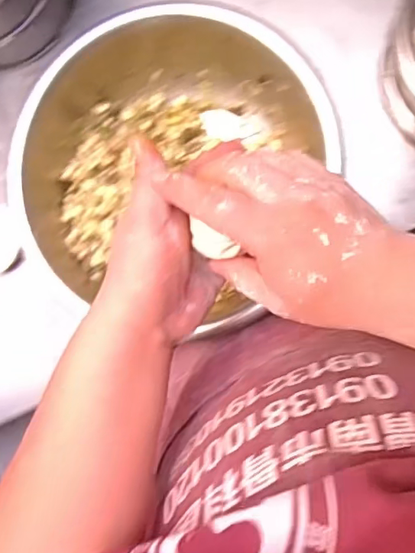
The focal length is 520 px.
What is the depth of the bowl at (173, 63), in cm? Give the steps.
Edge pixels: (6, 174), (343, 172)
Physical size ≈ 35.3 cm
Size in pixels = √((343 - 6)² + (174 - 172)²) = 337 px
Distance from the camera = focal length × physical size / size in pixels = 520 × 35.3 / 337 = 54.5 cm
